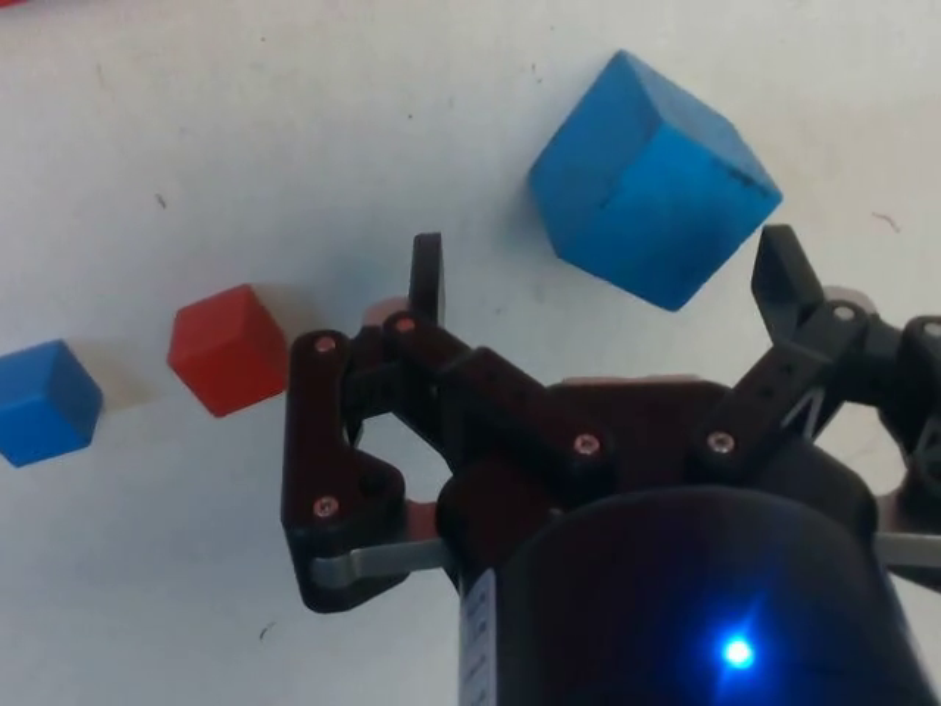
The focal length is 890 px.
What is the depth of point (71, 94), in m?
0.263
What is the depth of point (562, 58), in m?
0.274
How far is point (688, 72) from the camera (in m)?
0.283
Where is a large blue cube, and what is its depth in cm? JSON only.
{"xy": [650, 180], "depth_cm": 24.4}
